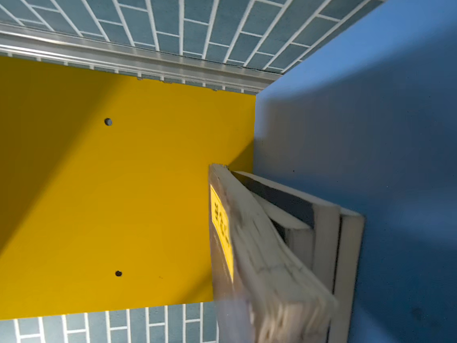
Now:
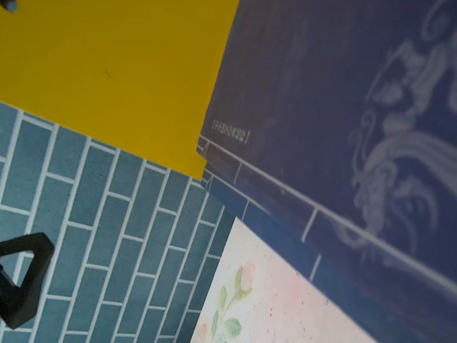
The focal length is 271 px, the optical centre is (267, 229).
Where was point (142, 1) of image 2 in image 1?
[163, 244]
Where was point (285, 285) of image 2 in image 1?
hidden
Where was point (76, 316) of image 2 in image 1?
out of view
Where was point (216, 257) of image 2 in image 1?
hidden
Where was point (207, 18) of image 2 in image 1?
[193, 232]
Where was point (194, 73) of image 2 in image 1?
[196, 257]
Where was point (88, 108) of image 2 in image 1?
[156, 296]
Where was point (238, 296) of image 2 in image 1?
hidden
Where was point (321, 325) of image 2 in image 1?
out of view
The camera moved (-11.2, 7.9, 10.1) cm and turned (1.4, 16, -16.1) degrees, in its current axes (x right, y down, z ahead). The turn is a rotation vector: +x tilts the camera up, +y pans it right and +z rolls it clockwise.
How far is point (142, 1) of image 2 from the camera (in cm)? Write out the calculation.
Match in image 1: (163, 244)
Lens distortion: small, but non-square pixels can throw off triangulation
Estimated depth ≈ 12.4 cm
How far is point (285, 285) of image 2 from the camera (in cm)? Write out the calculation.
Match in image 1: hidden, so can't triangulate
Estimated depth ≈ 34.5 cm
